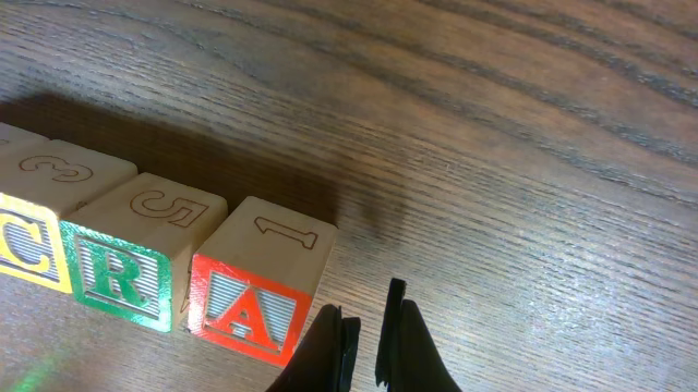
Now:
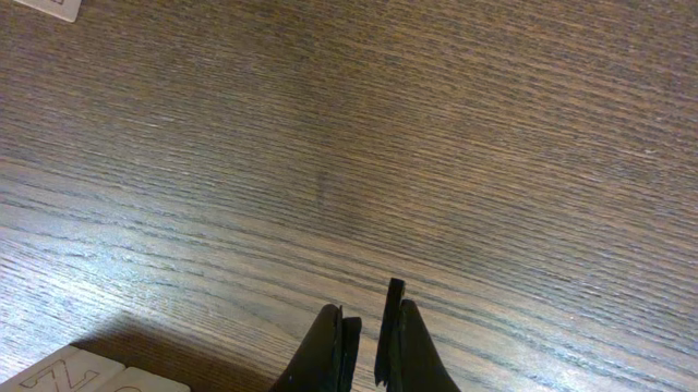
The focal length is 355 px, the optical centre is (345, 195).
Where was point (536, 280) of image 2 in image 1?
out of view
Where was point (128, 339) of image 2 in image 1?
[41, 99]
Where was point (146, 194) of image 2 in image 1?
out of view
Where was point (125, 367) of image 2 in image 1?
[49, 139]
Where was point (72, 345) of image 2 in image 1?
out of view
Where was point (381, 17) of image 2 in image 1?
out of view
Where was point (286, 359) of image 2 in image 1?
[252, 117]
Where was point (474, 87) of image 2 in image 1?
out of view
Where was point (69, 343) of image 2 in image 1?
out of view
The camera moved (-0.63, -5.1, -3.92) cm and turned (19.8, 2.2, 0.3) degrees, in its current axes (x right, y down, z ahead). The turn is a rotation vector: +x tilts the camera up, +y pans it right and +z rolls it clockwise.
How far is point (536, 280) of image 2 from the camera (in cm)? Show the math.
Match in image 1: out of view, so can't triangulate
Estimated depth: about 11.9 cm
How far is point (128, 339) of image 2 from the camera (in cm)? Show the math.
Match in image 1: (41, 99)
Lens distortion: small
Without the rotation = (41, 99) rotated by (-19.8, -2.2, -0.3) degrees = (27, 225)
Parallax in y = 225 - 339 = -114 px
Pixels from centre = 225 - 195 = 30 px
Depth = (focal length * move down - pixels from centre * move ahead) / parallax = (355 * (-5.1) - 30 * (-3.92)) / (-114) = (-1810.5 - (-117.6)) / (-114) = -1692.9 / (-114) = 14.9 cm
